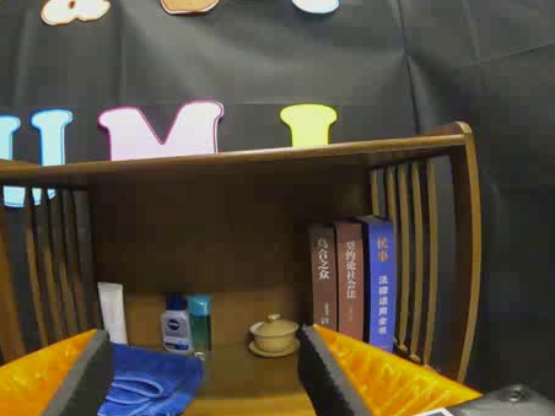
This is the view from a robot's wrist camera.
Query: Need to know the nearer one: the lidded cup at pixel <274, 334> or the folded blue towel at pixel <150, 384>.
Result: Going with the folded blue towel.
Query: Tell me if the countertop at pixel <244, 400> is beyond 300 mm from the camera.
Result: yes
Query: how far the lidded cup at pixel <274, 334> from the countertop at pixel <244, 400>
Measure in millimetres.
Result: Straight line: 158 mm.
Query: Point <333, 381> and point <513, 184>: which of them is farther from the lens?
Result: That would be point <513, 184>.
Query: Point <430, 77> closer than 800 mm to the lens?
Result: no
